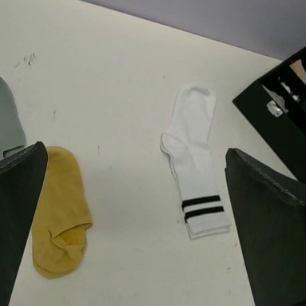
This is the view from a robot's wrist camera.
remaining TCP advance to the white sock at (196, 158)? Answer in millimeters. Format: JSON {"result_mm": 208}
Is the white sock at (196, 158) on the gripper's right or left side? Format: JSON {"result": "right"}
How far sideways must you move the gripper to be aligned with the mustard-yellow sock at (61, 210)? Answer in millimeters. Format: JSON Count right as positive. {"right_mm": -106}
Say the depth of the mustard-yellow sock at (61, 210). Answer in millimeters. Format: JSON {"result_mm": 404}
